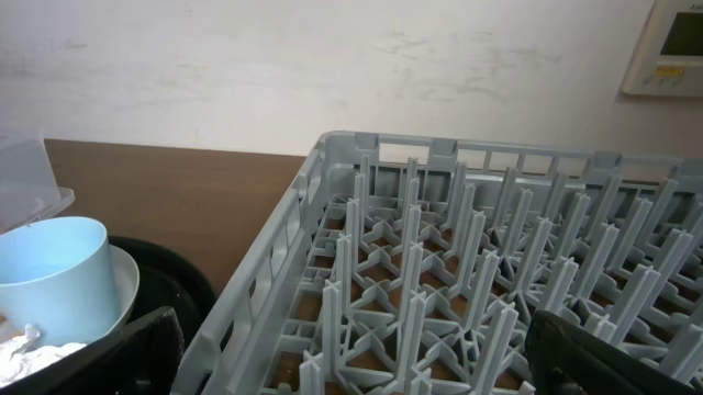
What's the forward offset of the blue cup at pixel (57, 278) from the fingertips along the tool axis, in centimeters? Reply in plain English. Depth-wise, along the approach, the blue cup at pixel (57, 278) lies in front of the fingers by 9.6 cm.
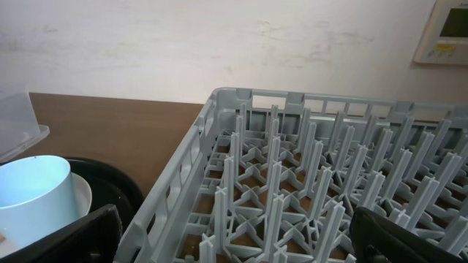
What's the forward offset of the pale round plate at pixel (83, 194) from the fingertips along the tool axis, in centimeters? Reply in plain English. Depth-wise, along the approach, the pale round plate at pixel (83, 194) lies in front of the fingers by 17.1 cm.
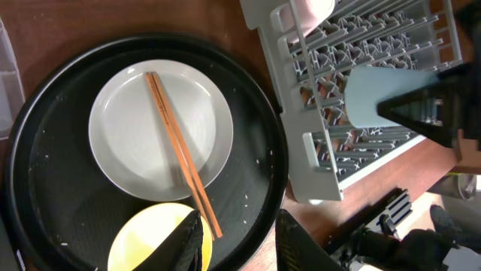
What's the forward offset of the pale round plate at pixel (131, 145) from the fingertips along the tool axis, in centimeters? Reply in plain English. Depth-wise, along the approach, the pale round plate at pixel (131, 145) lies in front of the fingers by 20.9 cm.
